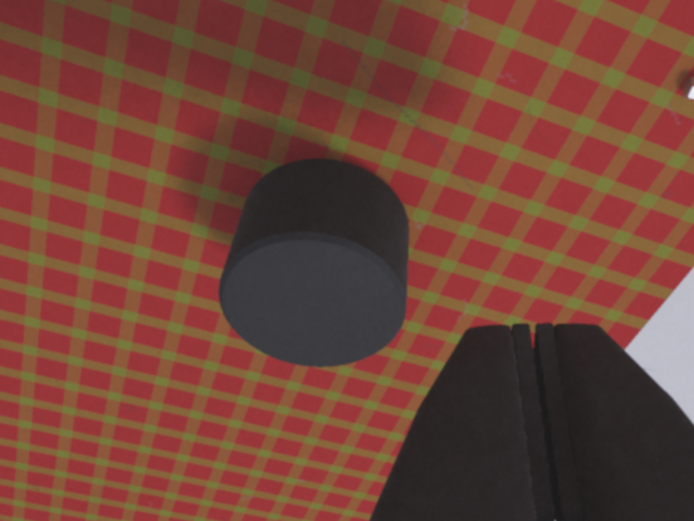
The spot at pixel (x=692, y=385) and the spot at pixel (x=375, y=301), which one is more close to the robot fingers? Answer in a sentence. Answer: The spot at pixel (x=375, y=301) is closer.
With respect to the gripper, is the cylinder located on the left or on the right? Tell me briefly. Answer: Left, as far as I can tell.
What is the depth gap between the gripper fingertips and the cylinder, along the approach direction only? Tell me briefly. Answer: Roughly 1.6cm.
